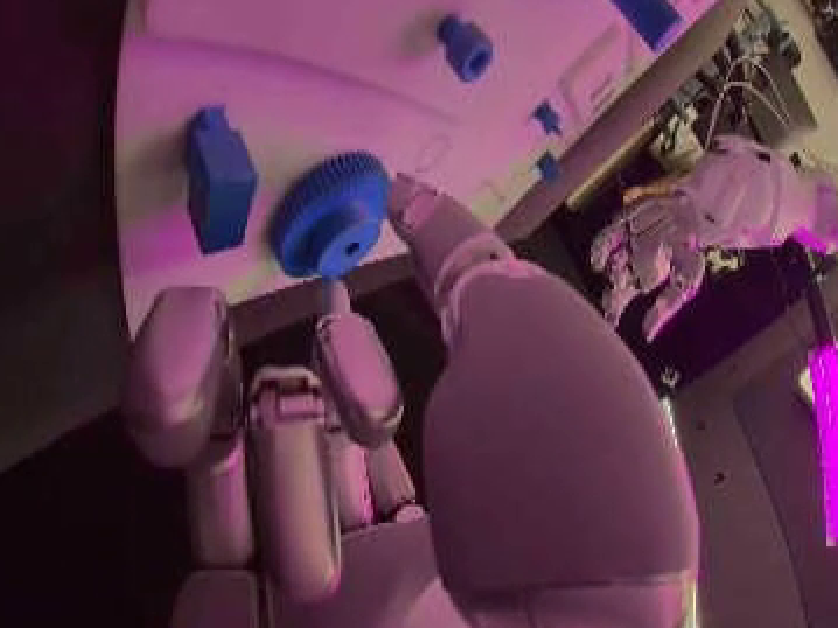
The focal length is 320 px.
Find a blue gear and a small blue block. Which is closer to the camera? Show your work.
Blue gear: pixel (330, 211), depth ~ 12.0 cm
Small blue block: pixel (220, 173), depth ~ 5.7 cm
Compare the depths: 5.7 < 12.0
Answer: small blue block
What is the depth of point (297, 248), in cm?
12.4
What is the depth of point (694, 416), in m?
1.968
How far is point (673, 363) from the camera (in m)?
2.328
